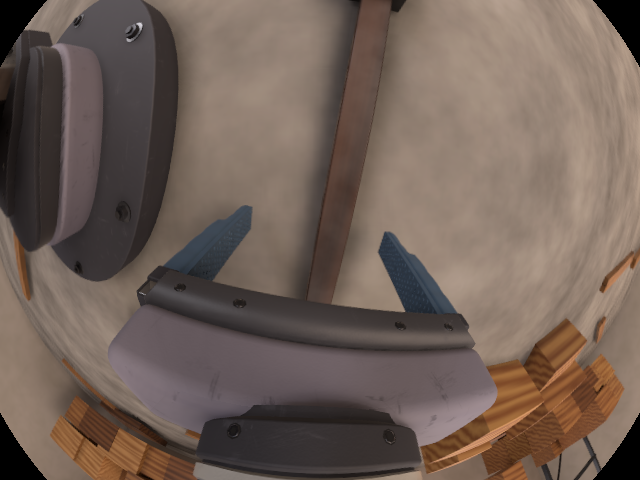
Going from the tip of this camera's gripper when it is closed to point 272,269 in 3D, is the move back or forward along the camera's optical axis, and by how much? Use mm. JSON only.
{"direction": "forward", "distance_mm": 53}

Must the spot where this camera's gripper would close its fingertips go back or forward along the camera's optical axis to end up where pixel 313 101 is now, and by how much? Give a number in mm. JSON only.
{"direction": "back", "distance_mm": 21}

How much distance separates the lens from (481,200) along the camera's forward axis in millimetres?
224

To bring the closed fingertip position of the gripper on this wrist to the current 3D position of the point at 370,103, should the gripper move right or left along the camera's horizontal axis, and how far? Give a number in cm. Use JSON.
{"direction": "right", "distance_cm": 4.6}

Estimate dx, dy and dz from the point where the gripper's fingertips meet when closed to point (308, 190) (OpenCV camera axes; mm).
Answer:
(-10, -42, 15)

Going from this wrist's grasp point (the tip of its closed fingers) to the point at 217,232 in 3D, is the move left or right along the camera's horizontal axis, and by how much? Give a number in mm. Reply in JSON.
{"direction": "left", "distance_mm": 66}

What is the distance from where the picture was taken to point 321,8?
13.9 cm

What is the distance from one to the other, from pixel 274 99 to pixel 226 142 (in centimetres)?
6.7

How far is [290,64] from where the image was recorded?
0.17m

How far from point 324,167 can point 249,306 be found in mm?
176

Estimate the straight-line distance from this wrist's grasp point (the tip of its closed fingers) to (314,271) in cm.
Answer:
4.7

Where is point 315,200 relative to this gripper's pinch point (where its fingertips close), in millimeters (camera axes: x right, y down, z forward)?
(-2, -32, 20)

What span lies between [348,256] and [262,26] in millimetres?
284

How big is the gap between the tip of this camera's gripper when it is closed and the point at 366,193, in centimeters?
6.7

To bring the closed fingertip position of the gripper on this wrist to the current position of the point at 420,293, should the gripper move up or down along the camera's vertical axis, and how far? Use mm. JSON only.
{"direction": "down", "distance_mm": 42}

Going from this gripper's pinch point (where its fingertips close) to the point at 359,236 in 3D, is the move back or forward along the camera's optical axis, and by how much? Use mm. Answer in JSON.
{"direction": "forward", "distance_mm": 36}

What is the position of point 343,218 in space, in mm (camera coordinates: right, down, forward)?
(22, -20, 204)

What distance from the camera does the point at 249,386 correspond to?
0.139 feet

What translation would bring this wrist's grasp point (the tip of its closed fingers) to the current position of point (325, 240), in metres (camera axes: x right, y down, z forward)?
(0.008, 0.010, 0.005)

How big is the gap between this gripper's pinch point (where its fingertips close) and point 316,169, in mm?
62
